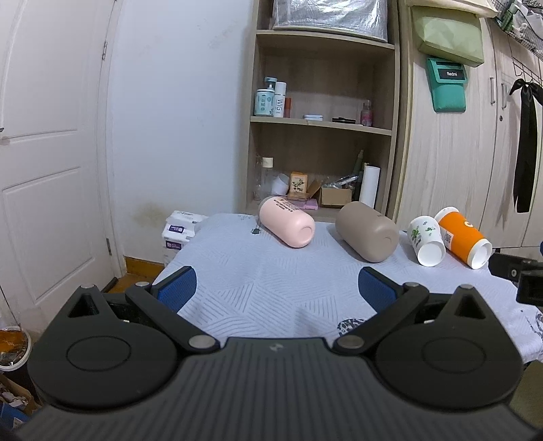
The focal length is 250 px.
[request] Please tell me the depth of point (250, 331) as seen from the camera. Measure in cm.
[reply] It's 22.3 cm away.
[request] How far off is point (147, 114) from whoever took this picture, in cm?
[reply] Its depth is about 111.4 cm.
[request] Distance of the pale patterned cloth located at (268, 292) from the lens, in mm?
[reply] About 292 mm.
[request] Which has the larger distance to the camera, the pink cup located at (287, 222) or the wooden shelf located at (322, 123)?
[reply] Probably the wooden shelf.
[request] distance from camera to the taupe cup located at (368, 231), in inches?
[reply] Depth: 14.2 in.
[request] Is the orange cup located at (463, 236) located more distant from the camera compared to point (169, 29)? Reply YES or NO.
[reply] NO
